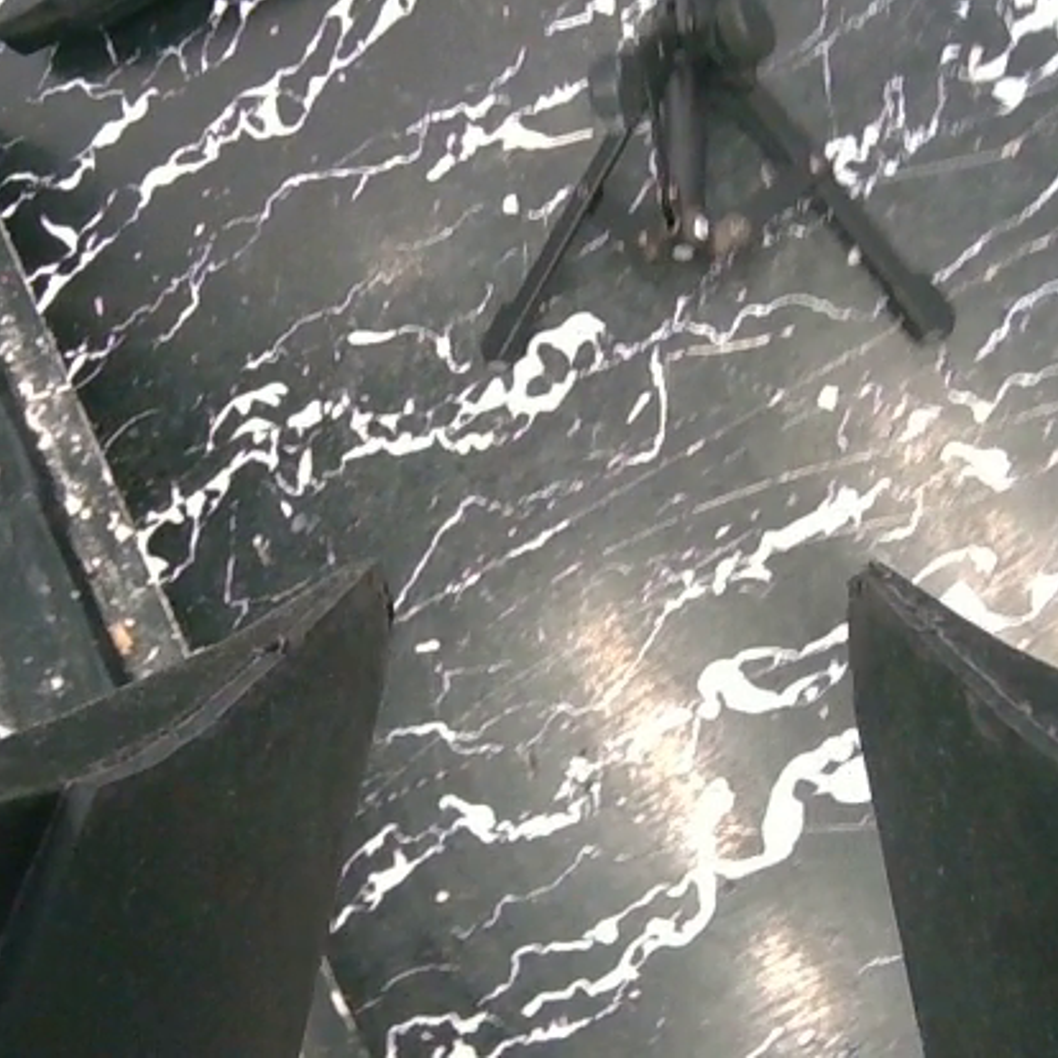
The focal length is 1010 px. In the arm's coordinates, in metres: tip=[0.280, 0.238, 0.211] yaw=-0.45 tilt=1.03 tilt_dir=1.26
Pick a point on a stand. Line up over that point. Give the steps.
Stand: pixel (688, 72)
Going straight down, the gripper lands at: (748, 597)
Error right in the picture ≈ -0.012 m
Error up in the picture ≈ 0.165 m
Picture right, in the arm's axes = (cos(yaw), sin(yaw)) = (cos(-0.45), sin(-0.45)) = (0.900, -0.435)
Picture up, in the arm's axes = (-sin(yaw), cos(yaw)) = (0.435, 0.900)
Move = error right × picture right + error up × picture up = -0.012 × (0.900, -0.435) + 0.165 × (0.435, 0.900) = (0.061, 0.154) m
New position = tip + move = (0.280, 0.238) + (0.061, 0.154) = (0.341, 0.392) m
Distance to move = √(0.061² + 0.154²) = 0.166 m
Lined up before the move (within 0.02 m)? 0.166 ≥ 0.02, so no
